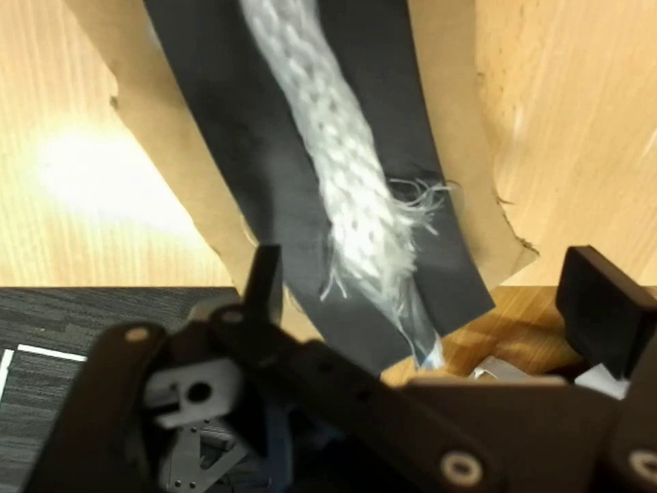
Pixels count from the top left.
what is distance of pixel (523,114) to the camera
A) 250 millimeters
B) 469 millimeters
A) 250 millimeters
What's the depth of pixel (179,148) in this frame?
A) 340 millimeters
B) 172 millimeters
B) 172 millimeters
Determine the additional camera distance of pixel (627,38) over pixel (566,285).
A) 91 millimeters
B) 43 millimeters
A) 91 millimeters
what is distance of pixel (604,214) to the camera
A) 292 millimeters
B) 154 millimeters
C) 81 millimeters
A) 292 millimeters
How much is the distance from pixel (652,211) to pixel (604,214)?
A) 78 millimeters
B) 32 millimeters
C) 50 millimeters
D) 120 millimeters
B) 32 millimeters
